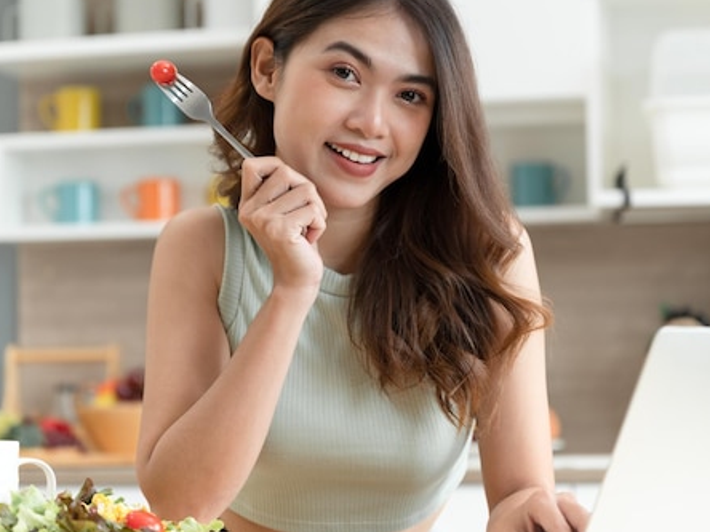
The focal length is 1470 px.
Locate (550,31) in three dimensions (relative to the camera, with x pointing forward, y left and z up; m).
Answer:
(3.00, -0.40, 0.48)

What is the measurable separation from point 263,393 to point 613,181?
6.28 ft

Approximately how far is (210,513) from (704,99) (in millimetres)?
1736

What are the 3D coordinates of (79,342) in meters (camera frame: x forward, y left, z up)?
(3.53, 0.66, -0.18)

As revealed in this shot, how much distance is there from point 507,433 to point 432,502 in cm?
12

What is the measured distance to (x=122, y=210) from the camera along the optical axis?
346 centimetres

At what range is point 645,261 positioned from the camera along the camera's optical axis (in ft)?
10.7

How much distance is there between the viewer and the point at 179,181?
135 inches

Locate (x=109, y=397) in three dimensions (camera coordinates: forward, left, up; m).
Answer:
(3.13, 0.52, -0.28)

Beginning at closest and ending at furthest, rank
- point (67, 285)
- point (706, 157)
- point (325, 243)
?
point (325, 243) < point (706, 157) < point (67, 285)

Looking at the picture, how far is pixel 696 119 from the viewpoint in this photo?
2883 mm

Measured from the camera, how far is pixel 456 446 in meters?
1.57

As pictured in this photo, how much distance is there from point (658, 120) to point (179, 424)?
1728 mm

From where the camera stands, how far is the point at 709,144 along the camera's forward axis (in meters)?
2.88

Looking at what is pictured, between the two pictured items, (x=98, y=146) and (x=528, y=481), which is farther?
(x=98, y=146)

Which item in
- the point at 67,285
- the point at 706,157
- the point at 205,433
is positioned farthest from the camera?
the point at 67,285

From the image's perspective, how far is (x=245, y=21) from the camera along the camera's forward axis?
3212mm

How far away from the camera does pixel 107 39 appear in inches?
129

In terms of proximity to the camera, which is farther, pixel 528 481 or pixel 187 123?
pixel 187 123

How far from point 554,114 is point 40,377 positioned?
1377 mm

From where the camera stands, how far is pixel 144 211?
3304mm

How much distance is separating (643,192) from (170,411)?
5.40 ft
